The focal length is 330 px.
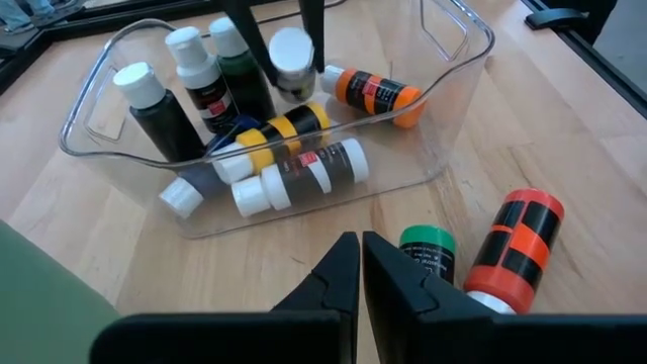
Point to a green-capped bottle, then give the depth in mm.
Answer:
[430, 251], 189 mm

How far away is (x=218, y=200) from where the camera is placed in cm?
23.4

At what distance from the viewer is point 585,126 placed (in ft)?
0.90

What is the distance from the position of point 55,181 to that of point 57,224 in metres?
0.07

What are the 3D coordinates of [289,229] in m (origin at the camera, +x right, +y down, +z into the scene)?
(-0.028, 0.034, 0.252)

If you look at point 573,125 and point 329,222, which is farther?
point 573,125

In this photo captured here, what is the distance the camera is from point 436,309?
0.06m

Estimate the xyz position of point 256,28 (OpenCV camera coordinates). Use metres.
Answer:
(-0.042, -0.093, 0.194)

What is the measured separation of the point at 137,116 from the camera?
22.9 centimetres

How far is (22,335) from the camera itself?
0.449 feet

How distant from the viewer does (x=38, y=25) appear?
55.6cm

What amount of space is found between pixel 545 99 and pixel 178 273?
0.35m

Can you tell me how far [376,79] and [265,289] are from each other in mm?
200

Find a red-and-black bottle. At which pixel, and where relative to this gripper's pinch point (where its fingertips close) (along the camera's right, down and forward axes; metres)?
[515,246], offset (0.096, 0.015, 0.073)

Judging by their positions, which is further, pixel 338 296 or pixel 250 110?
pixel 250 110

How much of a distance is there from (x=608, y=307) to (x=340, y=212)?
0.570 feet

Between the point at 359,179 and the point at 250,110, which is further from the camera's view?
the point at 250,110

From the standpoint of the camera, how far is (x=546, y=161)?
258 millimetres

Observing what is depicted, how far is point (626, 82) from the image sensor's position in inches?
11.65
